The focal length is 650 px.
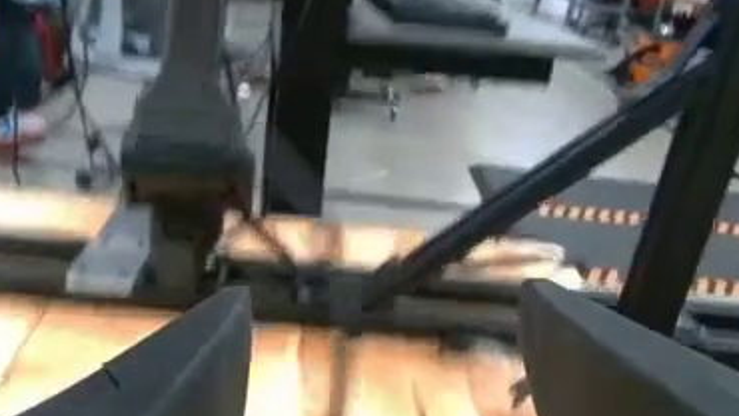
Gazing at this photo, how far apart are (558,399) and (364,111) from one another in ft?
11.898

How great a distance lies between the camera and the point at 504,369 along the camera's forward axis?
478 mm

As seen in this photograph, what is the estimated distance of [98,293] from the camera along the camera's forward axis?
0.474 meters

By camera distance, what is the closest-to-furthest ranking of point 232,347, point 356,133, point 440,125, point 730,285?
point 232,347 < point 730,285 < point 356,133 < point 440,125

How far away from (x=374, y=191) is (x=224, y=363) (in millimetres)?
2567

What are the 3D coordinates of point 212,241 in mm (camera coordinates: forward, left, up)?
(488, 120, -25)

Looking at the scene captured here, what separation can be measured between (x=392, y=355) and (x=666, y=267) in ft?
0.692

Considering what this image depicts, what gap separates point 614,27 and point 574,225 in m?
3.282

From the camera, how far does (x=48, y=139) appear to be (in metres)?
2.612

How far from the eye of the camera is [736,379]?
2.85 inches

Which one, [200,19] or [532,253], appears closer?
[200,19]

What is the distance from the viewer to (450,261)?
48.2cm

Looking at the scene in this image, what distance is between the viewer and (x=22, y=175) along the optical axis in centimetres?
228.9

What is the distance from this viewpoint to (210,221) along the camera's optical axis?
18.86 inches

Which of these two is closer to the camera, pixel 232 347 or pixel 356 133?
pixel 232 347

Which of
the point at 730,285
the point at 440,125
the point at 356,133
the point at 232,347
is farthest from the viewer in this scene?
the point at 440,125

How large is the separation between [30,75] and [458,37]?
2211 mm

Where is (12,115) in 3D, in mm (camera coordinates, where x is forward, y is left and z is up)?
(2453, 1401, 365)

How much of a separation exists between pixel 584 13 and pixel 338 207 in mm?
3678

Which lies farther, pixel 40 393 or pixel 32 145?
pixel 32 145

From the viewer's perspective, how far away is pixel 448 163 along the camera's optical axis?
10.059 feet

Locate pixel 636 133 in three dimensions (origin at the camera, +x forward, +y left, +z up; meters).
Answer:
(0.446, -0.180, 0.051)

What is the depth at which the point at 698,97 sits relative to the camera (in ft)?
1.436
